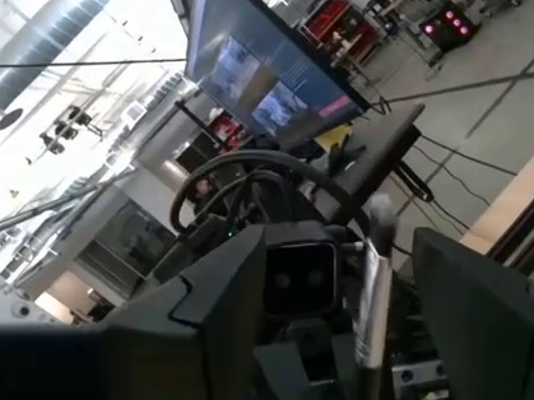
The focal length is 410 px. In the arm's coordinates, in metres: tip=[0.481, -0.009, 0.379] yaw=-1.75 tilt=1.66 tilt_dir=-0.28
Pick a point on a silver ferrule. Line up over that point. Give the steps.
Silver ferrule: pixel (371, 285)
Spot straight below the gripper: (370, 269)
Gap right in the image ≈ -0.003 m
Gap up in the image ≈ -0.001 m
Image right, in the arm's axes = (cos(yaw), sin(yaw)) = (cos(-1.75), sin(-1.75)) = (-0.178, -0.984)
Image up, in the arm's axes = (-sin(yaw), cos(yaw)) = (0.984, -0.178)
Move = gap right * image right + gap up * image up = -0.003 * (-0.178, -0.984) + (-0.001) * (0.984, -0.178) = (0.000, 0.003) m
Target = tip + move = (0.481, -0.009) + (0.000, 0.003) = (0.481, -0.006) m
Distance to move = sqrt(0.000^2 + 0.003^2) = 0.003 m
Lined up before the move (within 0.02 m)? 0.003 < 0.02, so yes
